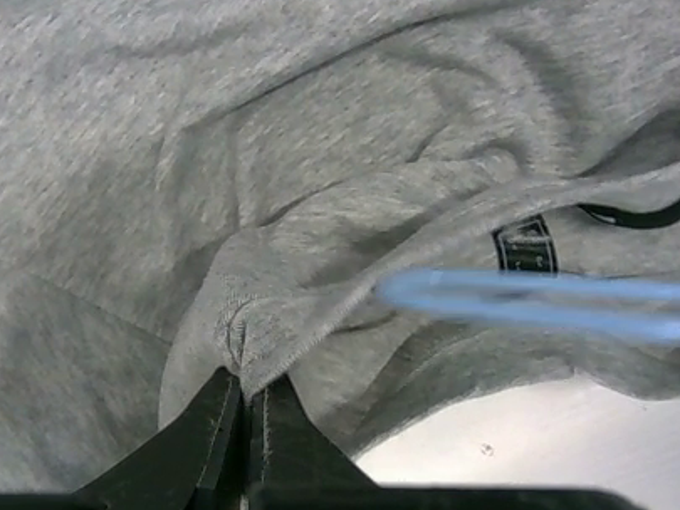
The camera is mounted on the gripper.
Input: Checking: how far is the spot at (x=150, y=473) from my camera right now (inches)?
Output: Around 3.3 inches.
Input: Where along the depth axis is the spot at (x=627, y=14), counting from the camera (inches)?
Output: The spot at (x=627, y=14) sits about 8.0 inches away.
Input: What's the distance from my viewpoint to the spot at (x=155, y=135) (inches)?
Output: Roughly 8.5 inches.
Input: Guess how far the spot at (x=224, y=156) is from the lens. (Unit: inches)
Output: About 8.6 inches from the camera.
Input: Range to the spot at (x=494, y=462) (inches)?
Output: The spot at (x=494, y=462) sits about 9.7 inches away.
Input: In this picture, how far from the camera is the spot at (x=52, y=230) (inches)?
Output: That's 8.5 inches.
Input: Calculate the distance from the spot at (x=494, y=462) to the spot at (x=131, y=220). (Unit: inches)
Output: 6.2 inches
